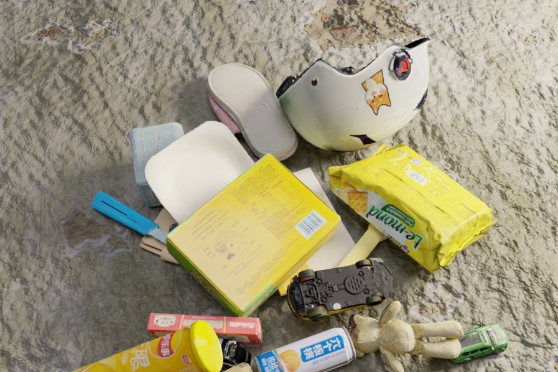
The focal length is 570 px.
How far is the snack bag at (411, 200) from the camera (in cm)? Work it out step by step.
Edge pixels: (329, 167), (450, 263)
True size ≈ 24.4 cm
Apparent size = √((450 − 329)² + (263 − 167)²) = 154 px
Distance from the camera = focal length × true size ÷ apparent size = 570 × 24.4 ÷ 154 = 90.3 cm
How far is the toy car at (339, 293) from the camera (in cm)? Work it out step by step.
Edge pixels: (286, 298), (393, 279)
True size ≈ 15.4 cm
Apparent size = √((393 − 286)² + (298 − 279)²) = 109 px
Distance from the camera = focal length × true size ÷ apparent size = 570 × 15.4 ÷ 109 = 80.5 cm
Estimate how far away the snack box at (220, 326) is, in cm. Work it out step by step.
Edge pixels: (147, 327), (262, 333)
True size ≈ 16.3 cm
Apparent size = √((262 − 147)² + (333 − 327)²) = 115 px
Distance from the camera = focal length × true size ÷ apparent size = 570 × 16.3 ÷ 115 = 80.8 cm
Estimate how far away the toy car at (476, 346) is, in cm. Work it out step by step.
Edge pixels: (451, 360), (507, 345)
True size ≈ 8.2 cm
Apparent size = √((507 − 451)² + (360 − 345)²) = 58 px
Distance from the camera = focal length × true size ÷ apparent size = 570 × 8.2 ÷ 58 = 80.6 cm
